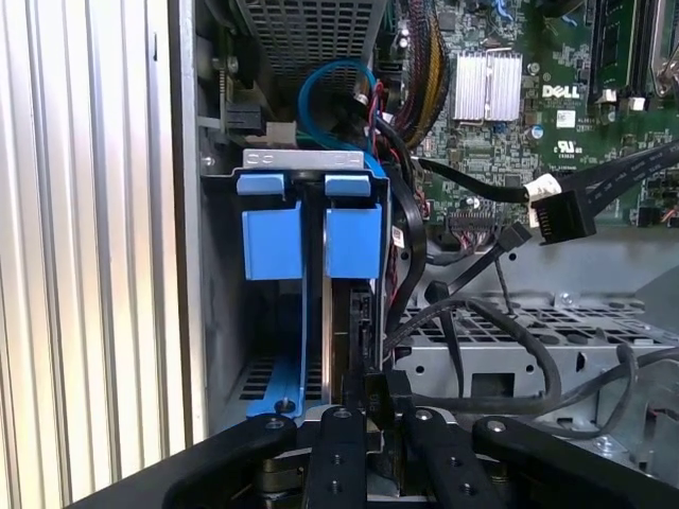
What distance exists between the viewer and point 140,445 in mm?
328

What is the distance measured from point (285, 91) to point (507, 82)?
5.82 inches

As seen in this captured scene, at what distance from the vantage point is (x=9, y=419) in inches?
12.70

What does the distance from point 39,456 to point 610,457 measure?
393mm

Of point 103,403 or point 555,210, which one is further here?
point 103,403

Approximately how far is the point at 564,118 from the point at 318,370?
23.9cm

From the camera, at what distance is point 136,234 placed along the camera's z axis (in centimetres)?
30.7

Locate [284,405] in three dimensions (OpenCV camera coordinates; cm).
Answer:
(-2.6, 6.9, 19.7)

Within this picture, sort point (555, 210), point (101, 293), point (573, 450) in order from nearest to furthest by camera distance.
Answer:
point (573, 450) < point (555, 210) < point (101, 293)

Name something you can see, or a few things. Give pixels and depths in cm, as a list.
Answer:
- perforated grey plate (491, 356): 22.6 cm
- disk (342, 318): 16.8 cm
- black plug (560, 217): 12.0 cm

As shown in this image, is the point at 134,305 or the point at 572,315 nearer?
the point at 572,315

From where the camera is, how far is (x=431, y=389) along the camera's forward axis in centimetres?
22.6

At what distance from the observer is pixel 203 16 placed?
0.145 meters

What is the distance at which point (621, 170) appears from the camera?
14.9cm

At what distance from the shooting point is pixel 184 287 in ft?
0.480

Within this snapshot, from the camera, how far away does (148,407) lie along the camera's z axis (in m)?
0.325

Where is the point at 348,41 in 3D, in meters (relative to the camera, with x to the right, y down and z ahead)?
(0.004, -0.092, 0.177)

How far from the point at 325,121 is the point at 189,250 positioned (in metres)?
0.121
